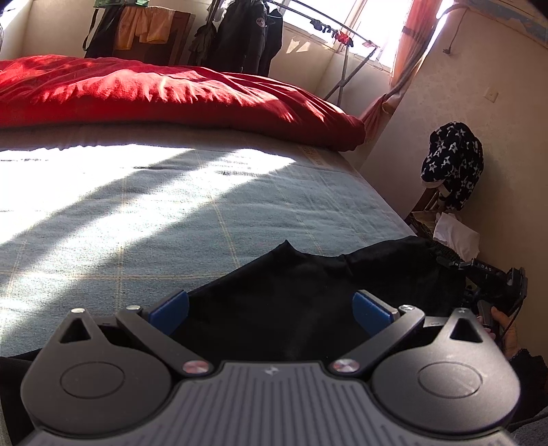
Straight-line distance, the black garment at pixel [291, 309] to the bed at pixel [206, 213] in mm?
The distance separating the black garment at pixel [291, 309] and the bed at pixel [206, 213] is roughly 209 mm.
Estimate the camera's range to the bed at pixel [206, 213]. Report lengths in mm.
Along the camera's viewing axis, the bed at pixel [206, 213] is 415 mm out.
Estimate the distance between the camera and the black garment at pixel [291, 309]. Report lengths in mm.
The black garment at pixel [291, 309] has a depth from the camera of 323 mm.
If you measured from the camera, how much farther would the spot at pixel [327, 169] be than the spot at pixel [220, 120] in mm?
The range offset of the spot at pixel [327, 169] beyond the spot at pixel [220, 120] is 110 mm.
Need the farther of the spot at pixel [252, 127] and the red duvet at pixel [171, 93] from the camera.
Comparing the red duvet at pixel [171, 93] and the spot at pixel [252, 127], the more distant object is the spot at pixel [252, 127].
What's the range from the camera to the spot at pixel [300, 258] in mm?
From the look of it, the spot at pixel [300, 258] is 393 mm from the camera.
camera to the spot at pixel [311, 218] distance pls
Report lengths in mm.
The picture puts the spot at pixel [311, 218] at a depth of 527 mm.
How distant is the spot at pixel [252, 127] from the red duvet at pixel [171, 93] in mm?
Taking depth into account, the red duvet at pixel [171, 93] and the spot at pixel [252, 127] are 262 mm apart.
